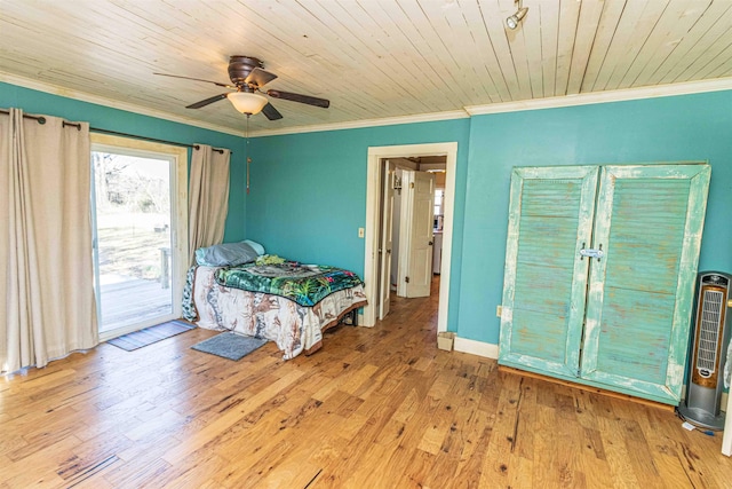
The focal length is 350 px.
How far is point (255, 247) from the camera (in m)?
4.938
